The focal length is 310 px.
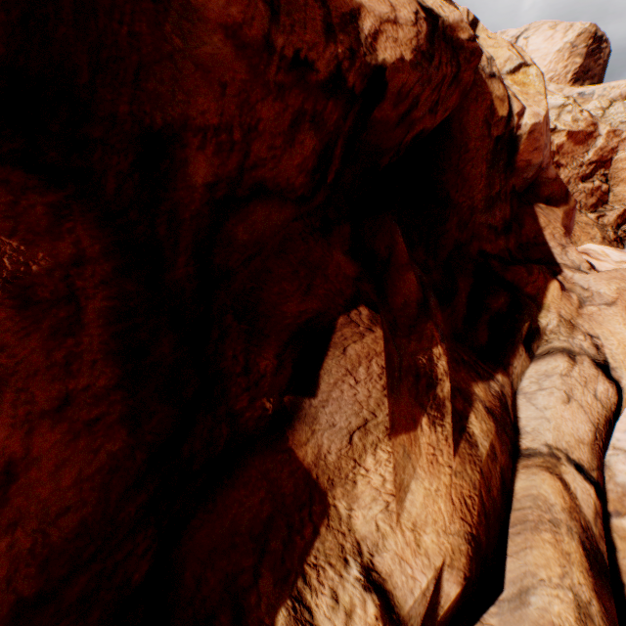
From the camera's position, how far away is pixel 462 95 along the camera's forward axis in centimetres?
554

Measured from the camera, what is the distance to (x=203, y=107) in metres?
2.80

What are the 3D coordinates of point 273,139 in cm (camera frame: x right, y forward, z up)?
(-41, 325, 180)

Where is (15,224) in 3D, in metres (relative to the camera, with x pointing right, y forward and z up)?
(-2.01, 2.11, 0.60)

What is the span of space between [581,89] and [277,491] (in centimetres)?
8042

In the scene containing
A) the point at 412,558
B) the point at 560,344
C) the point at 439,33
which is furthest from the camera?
the point at 560,344

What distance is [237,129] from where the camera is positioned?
301 centimetres

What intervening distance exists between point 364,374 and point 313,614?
87.0 inches

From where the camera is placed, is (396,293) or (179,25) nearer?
(179,25)

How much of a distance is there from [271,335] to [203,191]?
5.18 feet

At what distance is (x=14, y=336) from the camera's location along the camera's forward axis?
6.15ft

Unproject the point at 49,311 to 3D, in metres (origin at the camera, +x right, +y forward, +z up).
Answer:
(-1.74, 2.07, 0.01)

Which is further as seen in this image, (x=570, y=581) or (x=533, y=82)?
(x=533, y=82)

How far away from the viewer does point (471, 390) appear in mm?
4867

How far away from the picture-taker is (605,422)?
5613mm

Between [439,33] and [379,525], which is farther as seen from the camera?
[439,33]

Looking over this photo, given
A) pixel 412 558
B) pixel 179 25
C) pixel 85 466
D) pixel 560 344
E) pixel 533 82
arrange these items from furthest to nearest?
pixel 533 82 → pixel 560 344 → pixel 412 558 → pixel 179 25 → pixel 85 466

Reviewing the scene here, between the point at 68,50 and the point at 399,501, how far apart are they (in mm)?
5012

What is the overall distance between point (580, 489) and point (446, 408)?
266cm

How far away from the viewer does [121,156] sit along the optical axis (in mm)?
2656

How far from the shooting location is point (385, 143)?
4457 mm

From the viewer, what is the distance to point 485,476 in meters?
4.03

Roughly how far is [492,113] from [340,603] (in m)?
9.83
